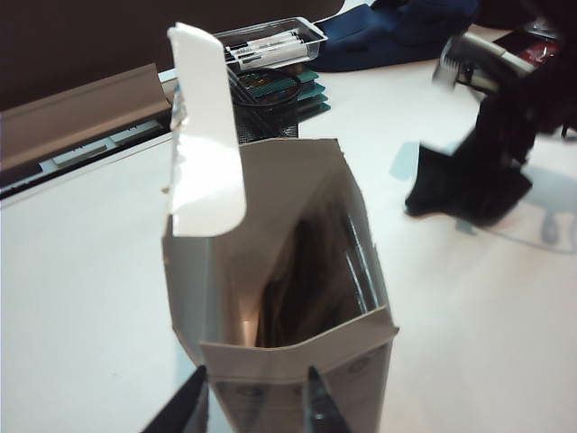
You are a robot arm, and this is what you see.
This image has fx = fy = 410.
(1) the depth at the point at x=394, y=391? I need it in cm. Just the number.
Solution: 31.3
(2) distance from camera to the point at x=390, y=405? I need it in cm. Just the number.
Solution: 30.6
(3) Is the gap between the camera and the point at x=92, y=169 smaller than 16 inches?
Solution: no
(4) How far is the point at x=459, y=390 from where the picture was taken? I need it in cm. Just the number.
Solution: 31.3
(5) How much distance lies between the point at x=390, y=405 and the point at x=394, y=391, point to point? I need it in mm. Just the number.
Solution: 12
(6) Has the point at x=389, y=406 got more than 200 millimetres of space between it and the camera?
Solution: yes
